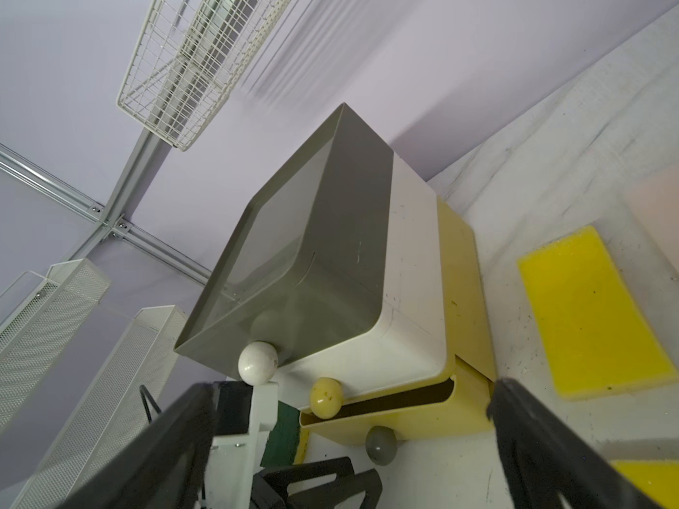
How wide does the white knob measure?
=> 0.027 m, roughly.
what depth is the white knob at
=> 0.228 m, roughly.
